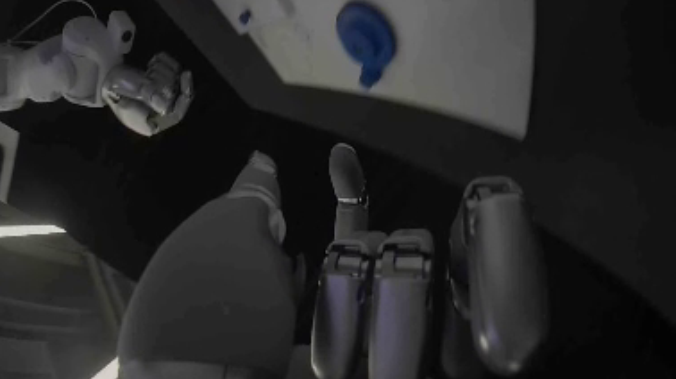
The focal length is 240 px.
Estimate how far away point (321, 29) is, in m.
0.240
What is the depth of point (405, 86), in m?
0.222
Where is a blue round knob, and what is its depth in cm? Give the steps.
Position in the image: (365, 36)
Edge pixels: (350, 2), (382, 70)
Apparent size = sqrt((382 - 350)^2 + (70 - 2)^2) = 75 px
True size: about 5.8 cm
Depth = focal length * true size / apparent size = 240 * 5.8 / 75 = 18.6 cm
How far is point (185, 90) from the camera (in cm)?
29.6
